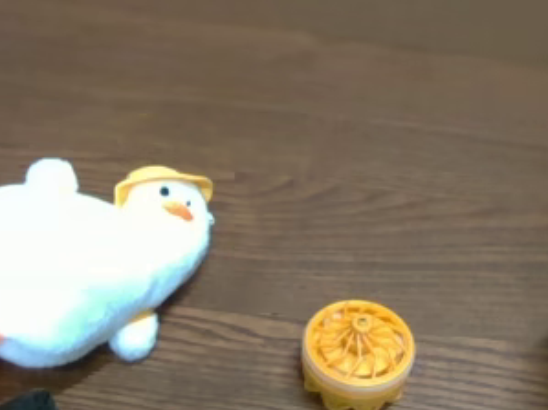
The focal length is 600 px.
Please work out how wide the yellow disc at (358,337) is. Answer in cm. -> 4.8
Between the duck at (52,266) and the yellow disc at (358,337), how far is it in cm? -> 13.3
